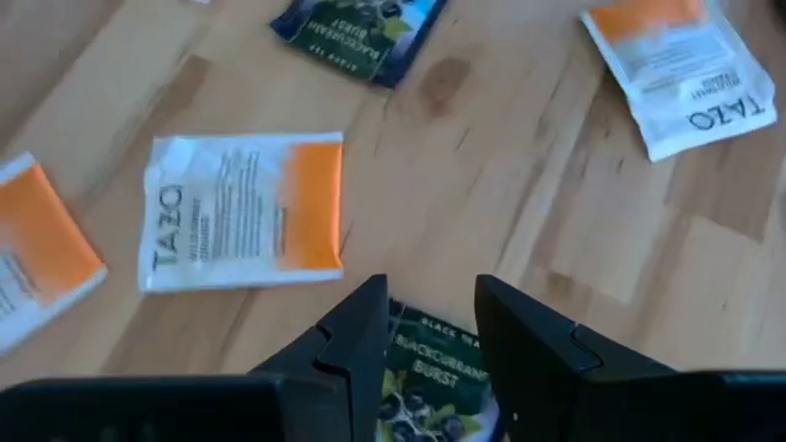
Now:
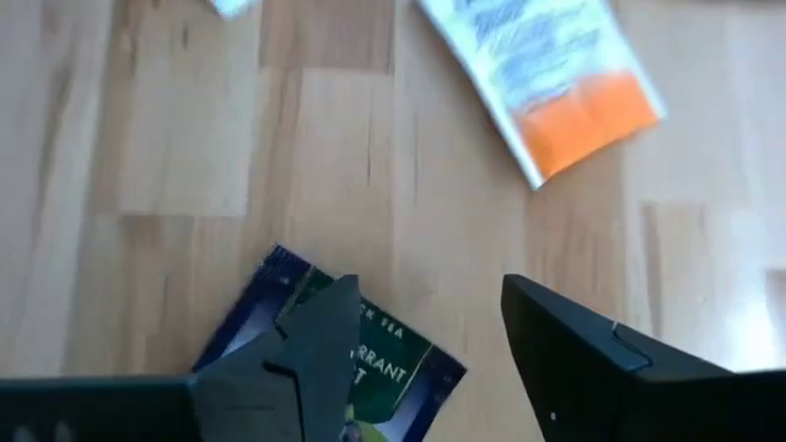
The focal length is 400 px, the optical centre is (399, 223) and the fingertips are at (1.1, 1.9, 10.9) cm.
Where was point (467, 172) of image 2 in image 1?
out of view
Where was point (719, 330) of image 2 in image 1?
out of view
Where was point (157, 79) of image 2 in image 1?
[595, 188]
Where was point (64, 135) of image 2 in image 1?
[529, 206]
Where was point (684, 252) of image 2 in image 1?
out of view
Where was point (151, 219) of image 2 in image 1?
[567, 280]
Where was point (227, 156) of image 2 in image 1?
[627, 257]
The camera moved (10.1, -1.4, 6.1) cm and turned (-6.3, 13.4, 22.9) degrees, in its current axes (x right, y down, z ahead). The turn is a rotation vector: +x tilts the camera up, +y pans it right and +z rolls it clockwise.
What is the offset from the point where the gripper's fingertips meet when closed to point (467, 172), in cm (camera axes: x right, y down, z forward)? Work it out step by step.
Match in image 1: out of view, so can't triangulate
Depth ≈ 13.0 cm
Right of the camera = (x − centre x) × depth / focal length = (467 − 399) × 13.0 / 400 = 2.2 cm
Down from the camera = (y − centre y) × depth / focal length = (172 − 223) × 13.0 / 400 = -1.7 cm
From the fingertips = (right, down, depth) − fingertips = (2.2, -1.7, 13.0) − (1.1, 1.9, 10.9) = (1.1, -3.6, 2.1) cm
Between the fingers? no
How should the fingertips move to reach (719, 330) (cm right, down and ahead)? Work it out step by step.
Match in image 1: out of view, so can't triangulate
Depth ≈ 13.5 cm
Right of the camera = (x − centre x) × depth / focal length = (719 − 399) × 13.5 / 400 = 10.8 cm
Down from the camera = (y − centre y) × depth / focal length = (330 − 223) × 13.5 / 400 = 3.6 cm
From the fingertips = (right, down, depth) − fingertips = (10.8, 3.6, 13.5) − (1.1, 1.9, 10.9) = (9.7, 1.7, 2.6) cm
Between the fingers? no
